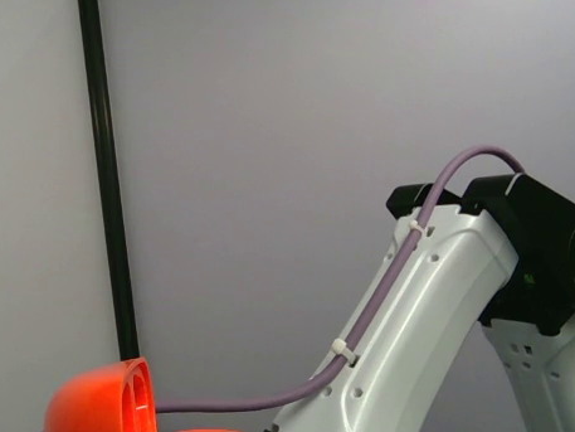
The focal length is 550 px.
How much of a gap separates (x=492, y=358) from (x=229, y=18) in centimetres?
67.6

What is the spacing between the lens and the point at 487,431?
2.742ft

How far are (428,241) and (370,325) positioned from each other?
66mm

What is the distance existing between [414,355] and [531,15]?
24.47 inches

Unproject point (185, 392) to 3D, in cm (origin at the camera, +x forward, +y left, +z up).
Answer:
(104.0, 19.9, -34.0)

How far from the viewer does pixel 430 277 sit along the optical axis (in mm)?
325

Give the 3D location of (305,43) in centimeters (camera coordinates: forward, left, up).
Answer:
(89.0, -2.5, 27.6)

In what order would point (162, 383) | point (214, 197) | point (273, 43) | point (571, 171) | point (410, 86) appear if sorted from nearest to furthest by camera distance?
point (571, 171) → point (410, 86) → point (273, 43) → point (214, 197) → point (162, 383)

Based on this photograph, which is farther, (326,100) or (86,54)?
(86,54)

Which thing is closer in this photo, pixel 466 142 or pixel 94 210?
pixel 466 142

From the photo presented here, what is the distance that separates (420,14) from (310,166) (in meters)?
0.275

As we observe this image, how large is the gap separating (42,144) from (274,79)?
421 millimetres

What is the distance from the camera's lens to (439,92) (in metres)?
0.820

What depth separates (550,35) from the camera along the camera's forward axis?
0.761 meters

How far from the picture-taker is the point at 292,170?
0.919 meters

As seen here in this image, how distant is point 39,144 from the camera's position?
906 millimetres

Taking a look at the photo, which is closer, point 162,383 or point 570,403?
point 570,403

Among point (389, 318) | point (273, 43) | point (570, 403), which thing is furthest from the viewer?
point (273, 43)

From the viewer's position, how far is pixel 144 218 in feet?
3.438

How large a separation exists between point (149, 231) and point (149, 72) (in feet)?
0.996

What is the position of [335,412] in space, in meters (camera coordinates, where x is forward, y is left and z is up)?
(0.286, -0.023, -0.100)

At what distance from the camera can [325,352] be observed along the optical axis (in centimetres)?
92.3

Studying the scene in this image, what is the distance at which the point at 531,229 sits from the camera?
0.344 meters
